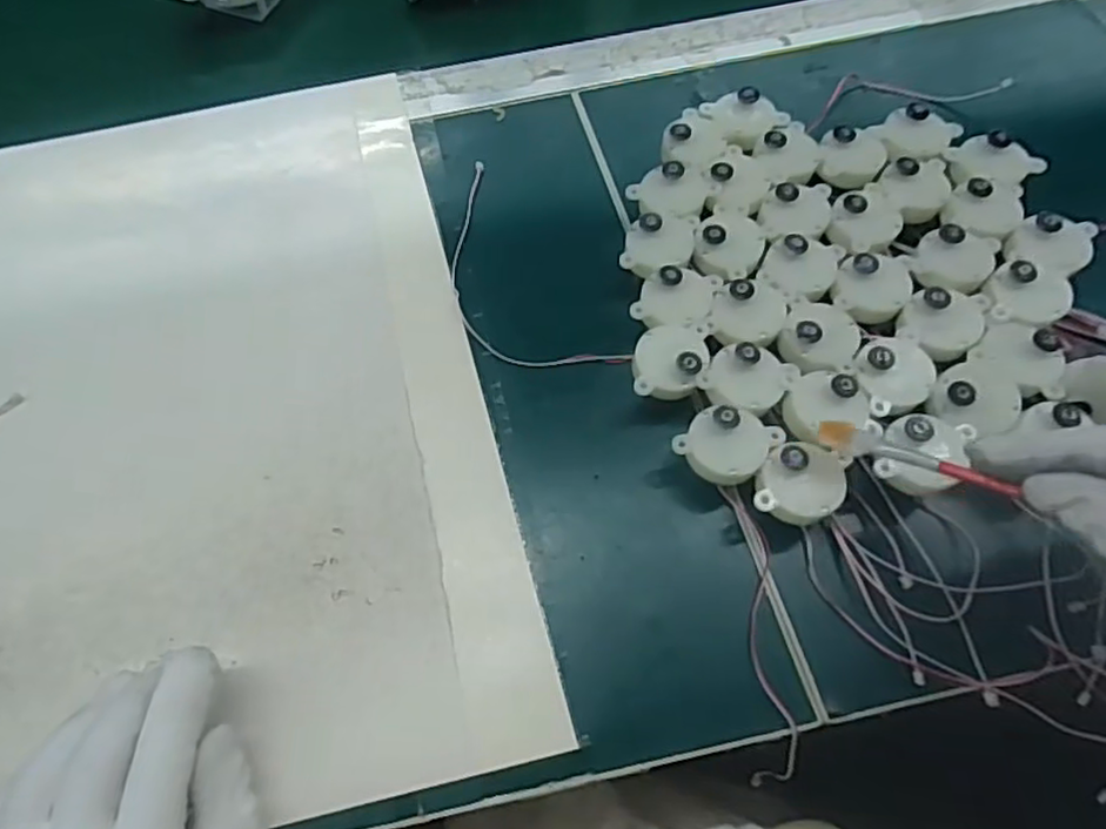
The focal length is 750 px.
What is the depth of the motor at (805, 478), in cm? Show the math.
Endpoints: (755, 484), (847, 484)
Actual size: about 3.8 cm
Size in the image = 847 - 755 = 92 px
Distance from the camera = focal length * actual size / size in the image = 750 * 3.8 / 92 = 31.0 cm
